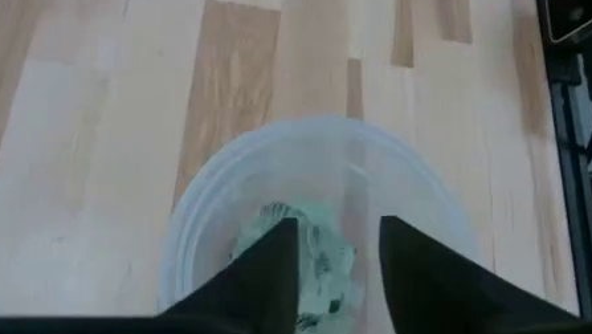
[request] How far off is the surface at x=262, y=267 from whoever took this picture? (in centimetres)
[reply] 7.6 centimetres
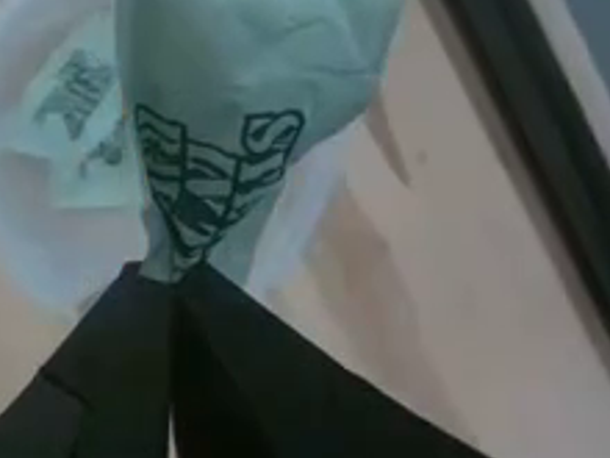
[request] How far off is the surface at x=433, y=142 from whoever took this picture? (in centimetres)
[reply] 35.6 centimetres
